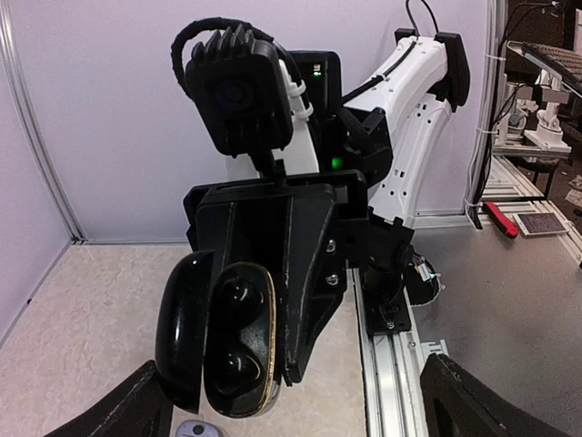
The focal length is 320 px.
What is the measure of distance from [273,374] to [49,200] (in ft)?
2.838

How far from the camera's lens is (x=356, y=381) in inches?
15.61

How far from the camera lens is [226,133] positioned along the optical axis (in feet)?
0.429

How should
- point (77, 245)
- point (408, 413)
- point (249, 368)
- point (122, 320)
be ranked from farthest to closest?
1. point (77, 245)
2. point (122, 320)
3. point (408, 413)
4. point (249, 368)

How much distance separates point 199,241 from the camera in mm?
140

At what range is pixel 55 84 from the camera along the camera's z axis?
0.537m

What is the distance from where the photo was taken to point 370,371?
405mm

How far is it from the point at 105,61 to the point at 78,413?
2.094ft

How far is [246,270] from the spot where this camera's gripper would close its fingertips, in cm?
3.9

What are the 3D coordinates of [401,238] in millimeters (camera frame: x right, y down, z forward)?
(151, 27, 425)

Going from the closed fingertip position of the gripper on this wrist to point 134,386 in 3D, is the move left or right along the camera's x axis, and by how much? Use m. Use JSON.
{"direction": "left", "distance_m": 0.045}

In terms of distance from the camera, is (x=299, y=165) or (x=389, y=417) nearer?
(x=299, y=165)

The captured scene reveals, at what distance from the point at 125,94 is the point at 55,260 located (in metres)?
0.470

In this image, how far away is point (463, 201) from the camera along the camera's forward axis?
2.198 feet

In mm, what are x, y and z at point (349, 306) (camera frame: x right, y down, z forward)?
(95, 143, 509)

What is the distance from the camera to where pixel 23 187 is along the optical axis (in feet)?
1.898

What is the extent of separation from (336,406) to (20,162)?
32.51 inches

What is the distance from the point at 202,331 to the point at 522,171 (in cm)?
125.5

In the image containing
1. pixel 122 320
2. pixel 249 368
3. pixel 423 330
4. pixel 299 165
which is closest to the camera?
pixel 249 368

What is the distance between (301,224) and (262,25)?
1.604 feet

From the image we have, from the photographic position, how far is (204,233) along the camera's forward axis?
0.142 m

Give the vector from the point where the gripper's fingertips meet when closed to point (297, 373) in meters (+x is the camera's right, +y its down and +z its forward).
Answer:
(0.001, 0.003, 0.008)

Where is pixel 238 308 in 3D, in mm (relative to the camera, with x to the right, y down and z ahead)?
(-17, 28, 98)

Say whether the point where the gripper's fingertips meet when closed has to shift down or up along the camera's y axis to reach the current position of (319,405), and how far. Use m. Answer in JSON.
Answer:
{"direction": "down", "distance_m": 0.194}

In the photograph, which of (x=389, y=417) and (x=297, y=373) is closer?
(x=297, y=373)

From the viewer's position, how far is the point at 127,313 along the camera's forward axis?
0.522 m

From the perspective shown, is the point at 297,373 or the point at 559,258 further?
the point at 559,258
